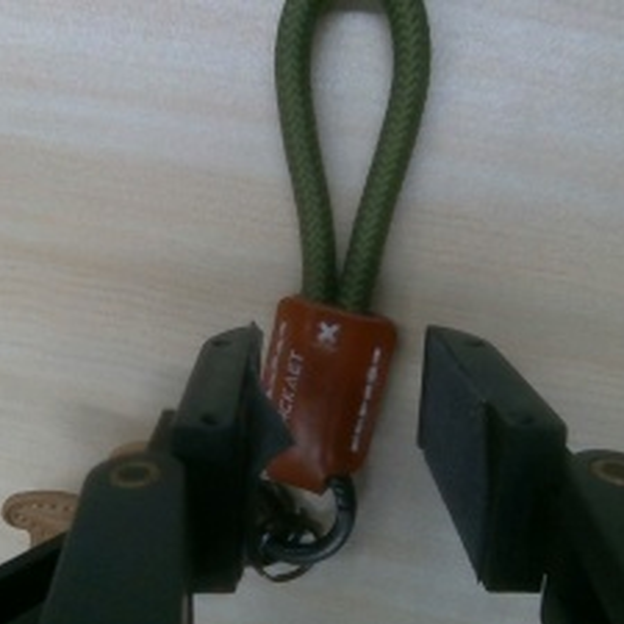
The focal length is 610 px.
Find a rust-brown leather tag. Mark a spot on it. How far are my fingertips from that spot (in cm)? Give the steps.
Where the fingertips would meet: at (335, 367), depth ≈ 11.2 cm
Rust-brown leather tag: at (331, 397), depth ≈ 12.2 cm
Forward = object depth - fingertip depth = 12.2 - 11.2 = 1.0 cm
Right of the fingertips ≈ 0.0 cm
Down from the fingertips ≈ 0.7 cm
Distance = √(forward² + right² + down²) = √(1.0² + 0.0² + 0.7²) = 1.2 cm
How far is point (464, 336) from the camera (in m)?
0.09
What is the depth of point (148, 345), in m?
0.14
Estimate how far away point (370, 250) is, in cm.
12.0
